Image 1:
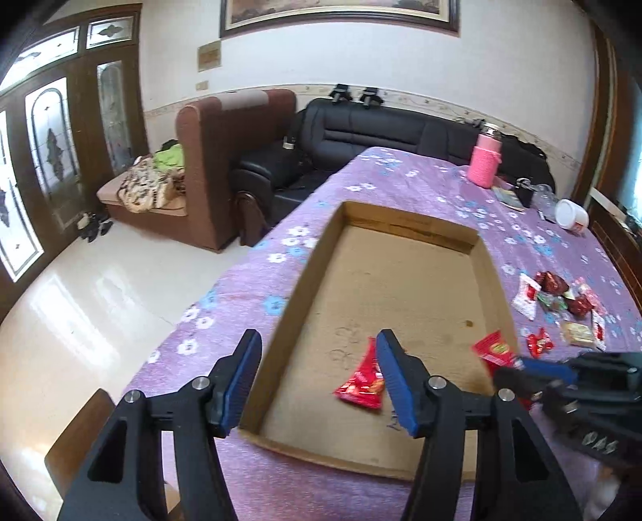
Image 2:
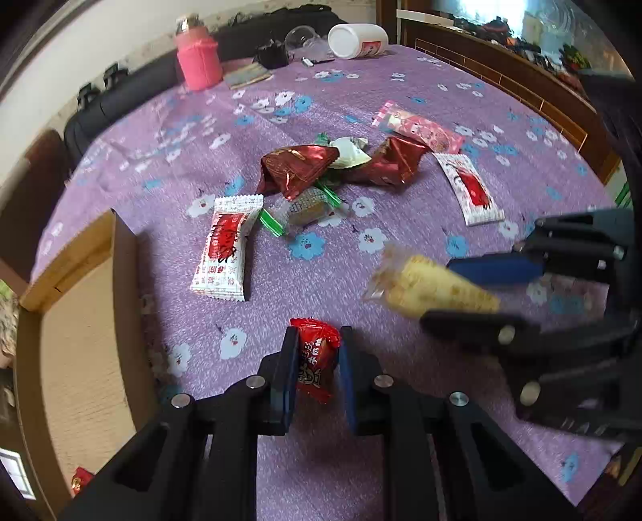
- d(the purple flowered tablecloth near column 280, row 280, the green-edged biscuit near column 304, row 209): 5 centimetres
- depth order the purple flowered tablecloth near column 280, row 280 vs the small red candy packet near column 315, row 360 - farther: the purple flowered tablecloth
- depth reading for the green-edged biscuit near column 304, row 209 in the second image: 15 centimetres
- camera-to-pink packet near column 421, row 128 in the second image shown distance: 19 centimetres
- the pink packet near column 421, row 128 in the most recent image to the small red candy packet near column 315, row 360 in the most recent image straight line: 22 centimetres
